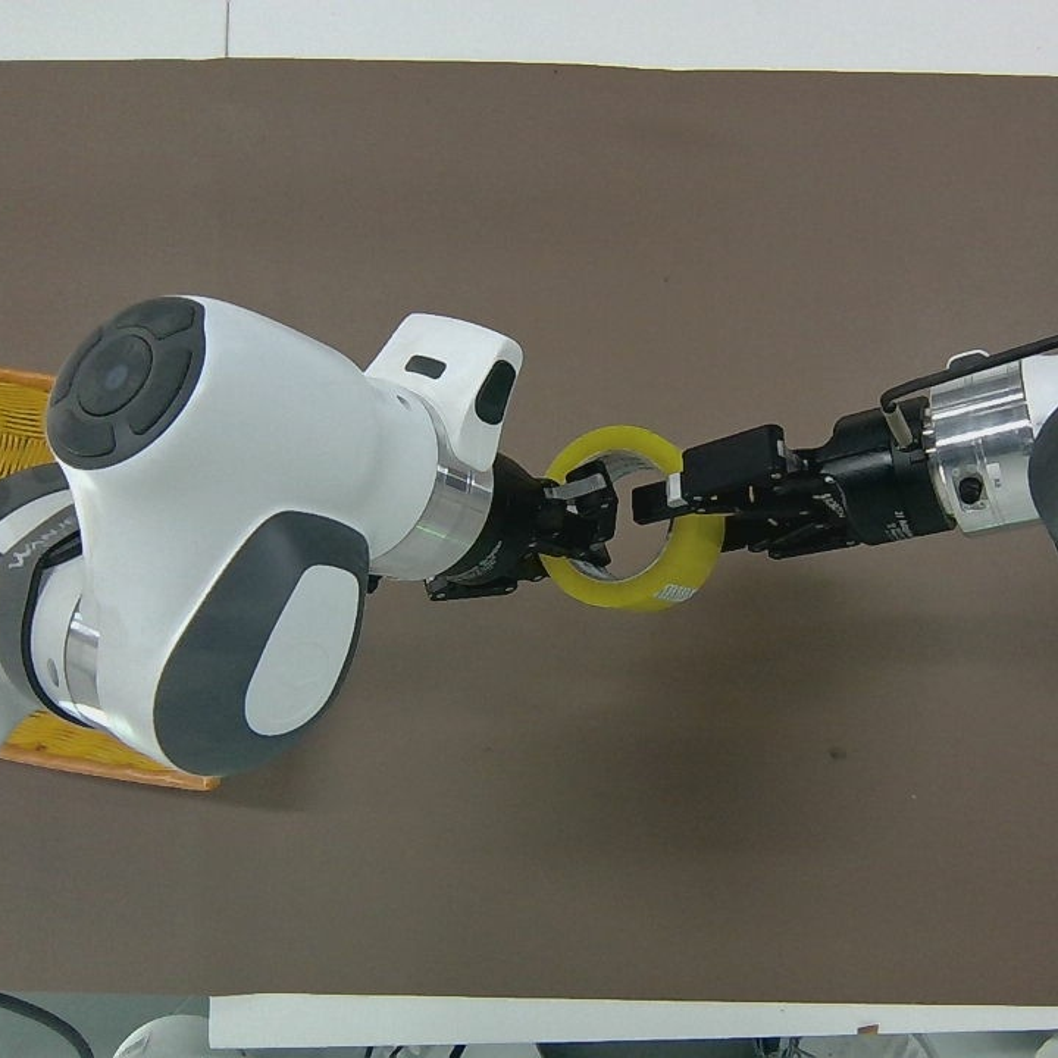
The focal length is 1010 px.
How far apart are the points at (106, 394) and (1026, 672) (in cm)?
72.4
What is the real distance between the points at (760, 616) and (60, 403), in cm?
58.7
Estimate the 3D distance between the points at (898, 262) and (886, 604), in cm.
29.8
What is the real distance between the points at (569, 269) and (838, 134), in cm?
26.4
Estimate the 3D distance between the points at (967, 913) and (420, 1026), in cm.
45.4
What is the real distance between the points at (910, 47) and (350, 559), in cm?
74.5
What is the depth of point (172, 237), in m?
0.875
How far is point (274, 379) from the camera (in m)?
0.362
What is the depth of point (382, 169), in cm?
88.1
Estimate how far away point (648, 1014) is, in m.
0.819
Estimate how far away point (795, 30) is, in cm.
89.0
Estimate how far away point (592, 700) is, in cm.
84.1
